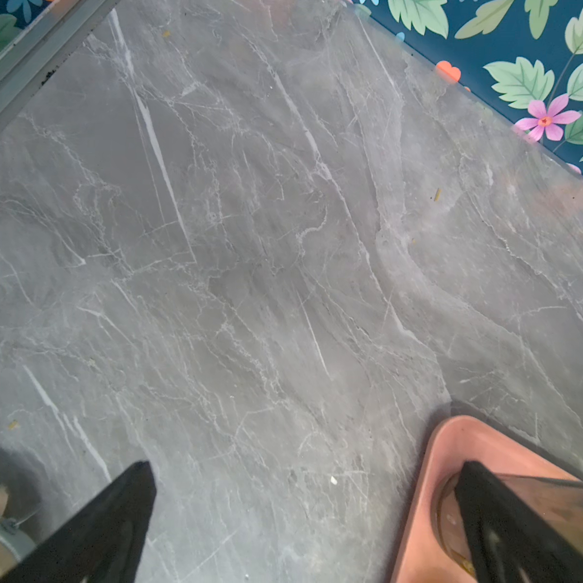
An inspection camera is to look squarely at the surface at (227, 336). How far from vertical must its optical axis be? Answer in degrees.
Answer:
~0 deg
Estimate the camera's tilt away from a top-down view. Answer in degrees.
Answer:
~21 deg
